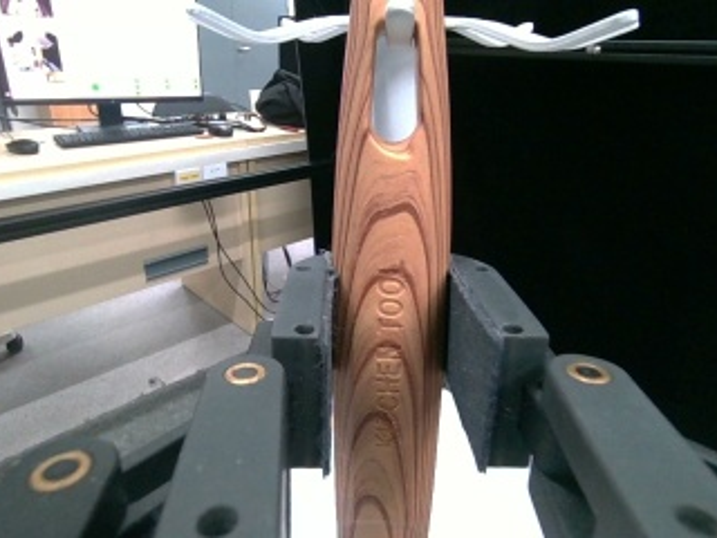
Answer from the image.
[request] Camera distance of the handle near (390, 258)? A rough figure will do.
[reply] 4 inches
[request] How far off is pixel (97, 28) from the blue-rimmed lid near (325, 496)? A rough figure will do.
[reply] I can't answer that: there isn't a blue-rimmed lid in the photo.
